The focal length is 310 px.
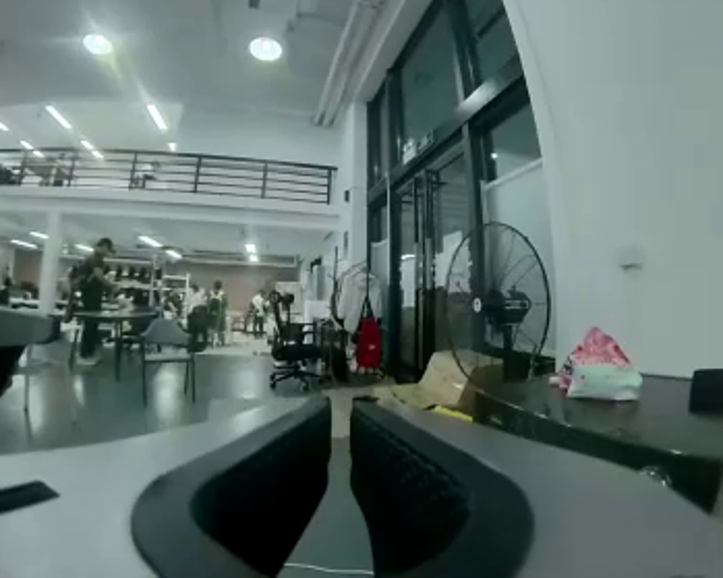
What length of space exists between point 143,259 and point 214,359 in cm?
231.0

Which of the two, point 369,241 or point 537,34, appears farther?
point 369,241

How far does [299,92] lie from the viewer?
519.7cm

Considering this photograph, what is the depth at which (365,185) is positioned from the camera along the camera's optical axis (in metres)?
4.92

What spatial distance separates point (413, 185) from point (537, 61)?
2.12 m

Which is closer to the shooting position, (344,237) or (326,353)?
(326,353)

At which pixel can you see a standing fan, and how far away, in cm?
[494, 295], 143.2 cm

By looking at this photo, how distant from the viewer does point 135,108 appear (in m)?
4.84

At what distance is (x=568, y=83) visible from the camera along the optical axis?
46.38 inches

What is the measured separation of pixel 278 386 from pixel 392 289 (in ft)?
6.06

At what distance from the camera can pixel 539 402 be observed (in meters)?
0.68

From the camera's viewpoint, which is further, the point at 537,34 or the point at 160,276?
the point at 160,276

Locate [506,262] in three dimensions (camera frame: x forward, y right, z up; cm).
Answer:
(213.4, 103.0, 17.2)

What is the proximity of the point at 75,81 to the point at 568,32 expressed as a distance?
7789mm

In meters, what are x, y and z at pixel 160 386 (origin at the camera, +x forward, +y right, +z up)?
(3.207, -2.260, -1.175)

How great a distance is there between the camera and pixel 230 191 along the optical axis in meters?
5.32

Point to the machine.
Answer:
(634, 440)

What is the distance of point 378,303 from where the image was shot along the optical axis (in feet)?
13.51

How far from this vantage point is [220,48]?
3.99 metres
